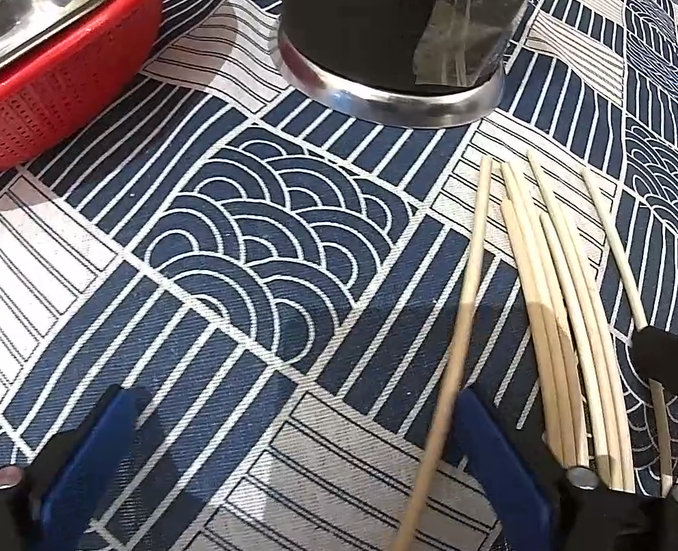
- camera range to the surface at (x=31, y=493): 6 centimetres
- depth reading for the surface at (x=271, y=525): 10 centimetres
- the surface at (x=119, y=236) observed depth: 13 centimetres
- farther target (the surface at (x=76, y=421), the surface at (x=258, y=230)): the surface at (x=258, y=230)
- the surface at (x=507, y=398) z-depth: 12 centimetres
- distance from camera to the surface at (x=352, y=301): 13 centimetres
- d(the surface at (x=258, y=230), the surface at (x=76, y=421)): 9 centimetres
